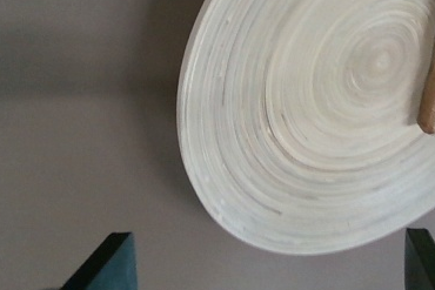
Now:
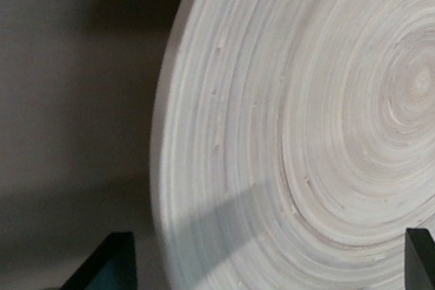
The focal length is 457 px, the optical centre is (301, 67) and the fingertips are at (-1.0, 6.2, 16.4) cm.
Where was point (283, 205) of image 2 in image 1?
[261, 125]
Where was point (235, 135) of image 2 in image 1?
[233, 73]
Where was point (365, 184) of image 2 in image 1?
[325, 126]
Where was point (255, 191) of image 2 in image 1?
[242, 111]
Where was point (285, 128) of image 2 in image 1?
[269, 75]
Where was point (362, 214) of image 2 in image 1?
[321, 147]
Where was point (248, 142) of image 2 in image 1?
[241, 79]
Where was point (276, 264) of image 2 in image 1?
[250, 162]
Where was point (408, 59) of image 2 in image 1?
[371, 44]
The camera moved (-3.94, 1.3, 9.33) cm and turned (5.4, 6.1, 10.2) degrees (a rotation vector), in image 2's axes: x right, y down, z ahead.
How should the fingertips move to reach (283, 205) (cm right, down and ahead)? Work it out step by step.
In image 1: (261, 125)
Lens distortion: small
Without the rotation = (261, 125) rotated by (-5.4, -6.1, -10.2) degrees = (226, 181)
Disparity in x = 226 - 283 = -57 px
Pixels from centre = 226 - 301 = -75 px
Depth = (focal length * move right - pixels from centre * move ahead) / disparity = (457 * (-3.94) - (-75) * 9.33) / (-57) = (-1800.58 - (-699.75)) / (-57) = -1100.83 / (-57) = 19.3 cm
Right of the camera = (x - centre x) * depth / focal length = (283 - 301) * 19.3 / 457 = -0.8 cm
Down from the camera = (y - centre y) * depth / focal length = (205 - 67) * 19.3 / 457 = 5.8 cm
Offset = (right, down, depth) - fingertips = (-0.8, 5.8, 19.3) - (-1.0, 6.2, 16.4) = (0.2, -0.4, 2.9) cm
Between the fingers? no
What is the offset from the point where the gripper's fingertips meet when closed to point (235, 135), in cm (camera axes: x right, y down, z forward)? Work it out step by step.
In image 1: (233, 73)
Lens distortion: small
Without the rotation = (233, 73) rotated by (-5.4, -6.1, -10.2) degrees = (188, 133)
Disparity in x = 188 - 235 = -47 px
Pixels from centre = 188 - 301 = -113 px
Depth = (focal length * move right - pixels from centre * move ahead) / disparity = (457 * (-3.94) - (-113) * 9.33) / (-47) = (-1800.58 - (-1054.29)) / (-47) = -746.29 / (-47) = 15.9 cm
Right of the camera = (x - centre x) * depth / focal length = (235 - 301) * 15.9 / 457 = -2.3 cm
Down from the camera = (y - centre y) * depth / focal length = (135 - 67) * 15.9 / 457 = 2.4 cm
Offset = (right, down, depth) - fingertips = (-2.3, 2.4, 15.9) - (-1.0, 6.2, 16.4) = (-1.3, -3.8, -0.5) cm
Between the fingers? no
